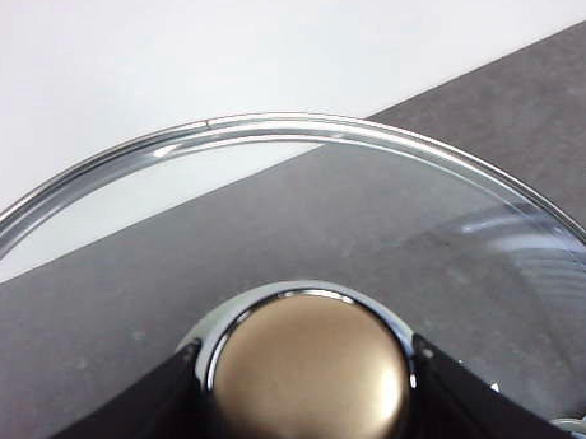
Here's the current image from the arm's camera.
How much distance separates the camera from point x=191, y=378? Tell me briefly.
Answer: About 0.109 meters from the camera.
distance camera point x=340, y=89
Answer in a sentence.
Answer: Point x=340, y=89 sits about 0.839 meters away.
Compute the depth of point x=93, y=265 in camera coordinates. Tell me briefly.
Answer: Close to 0.767 meters.
